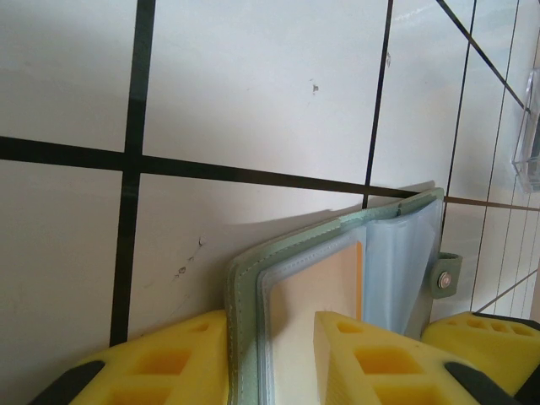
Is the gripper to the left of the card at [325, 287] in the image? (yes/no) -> Yes.
